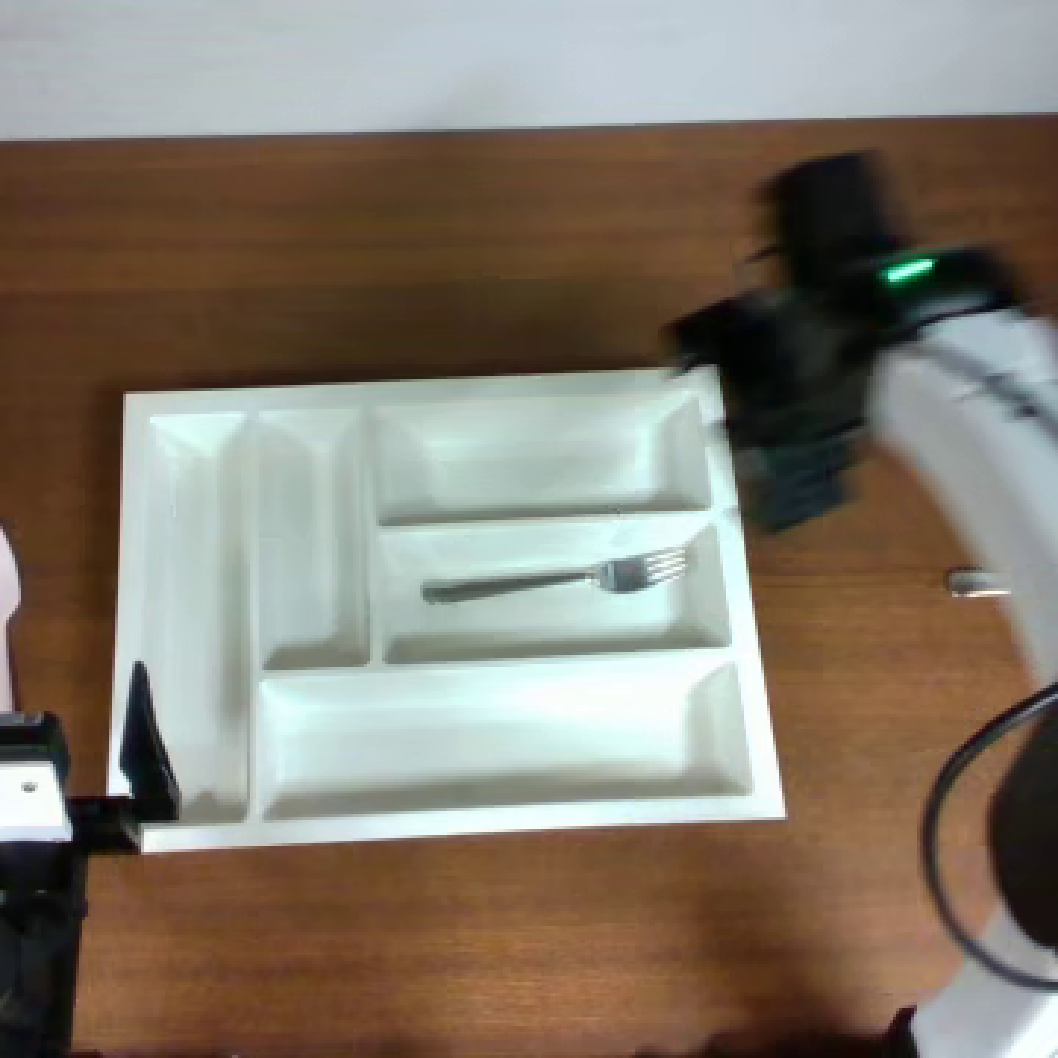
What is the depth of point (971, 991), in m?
0.62
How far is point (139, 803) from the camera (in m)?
0.73
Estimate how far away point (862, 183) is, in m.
0.67
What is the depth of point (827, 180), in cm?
66.4
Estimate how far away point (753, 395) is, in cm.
74.2
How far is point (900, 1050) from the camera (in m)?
0.71
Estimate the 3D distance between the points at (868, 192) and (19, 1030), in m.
0.57
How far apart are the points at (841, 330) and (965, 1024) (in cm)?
33.2
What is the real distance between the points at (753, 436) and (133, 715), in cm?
37.8
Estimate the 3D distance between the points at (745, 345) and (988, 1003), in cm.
36.9
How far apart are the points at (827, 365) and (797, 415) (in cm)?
9.8
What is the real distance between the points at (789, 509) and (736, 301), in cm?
12.9
